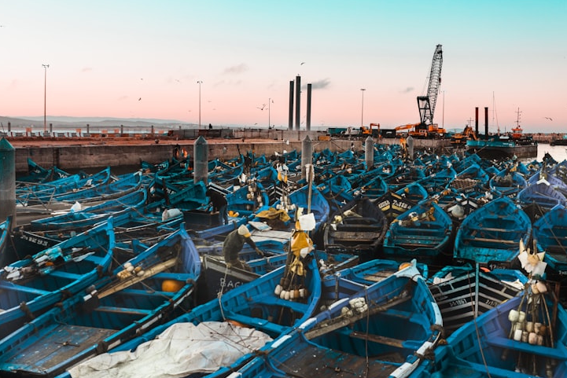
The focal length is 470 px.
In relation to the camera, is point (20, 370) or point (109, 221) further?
point (109, 221)

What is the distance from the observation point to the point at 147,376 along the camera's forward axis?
30.0 ft

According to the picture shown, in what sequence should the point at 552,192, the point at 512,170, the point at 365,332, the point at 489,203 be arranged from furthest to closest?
1. the point at 512,170
2. the point at 552,192
3. the point at 489,203
4. the point at 365,332

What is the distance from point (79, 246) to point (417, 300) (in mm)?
11564

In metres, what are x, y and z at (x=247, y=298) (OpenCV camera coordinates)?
(-0.93, 2.82, 12.32)

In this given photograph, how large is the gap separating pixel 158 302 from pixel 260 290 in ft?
9.83

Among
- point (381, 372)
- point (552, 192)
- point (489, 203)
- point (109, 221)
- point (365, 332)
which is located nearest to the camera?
point (381, 372)

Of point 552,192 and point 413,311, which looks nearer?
point 413,311

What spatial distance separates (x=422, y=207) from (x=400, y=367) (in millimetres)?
14528

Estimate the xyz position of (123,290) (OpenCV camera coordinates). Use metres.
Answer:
(-4.47, 2.83, 13.41)

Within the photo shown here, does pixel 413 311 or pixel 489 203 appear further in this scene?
pixel 489 203

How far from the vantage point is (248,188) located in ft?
88.3

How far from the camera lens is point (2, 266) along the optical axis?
52.1 feet

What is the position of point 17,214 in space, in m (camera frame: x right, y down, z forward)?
(-14.99, 1.45, 27.10)

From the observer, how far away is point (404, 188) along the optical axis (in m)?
29.7

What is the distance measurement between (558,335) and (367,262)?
6.73 m

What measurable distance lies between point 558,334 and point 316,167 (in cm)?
3626

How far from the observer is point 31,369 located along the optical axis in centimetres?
946

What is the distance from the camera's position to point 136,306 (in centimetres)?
1356

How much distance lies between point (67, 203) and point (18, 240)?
1417 centimetres

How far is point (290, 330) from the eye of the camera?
10.4 m

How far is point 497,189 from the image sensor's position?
1211 inches

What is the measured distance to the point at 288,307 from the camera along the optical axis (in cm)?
1217
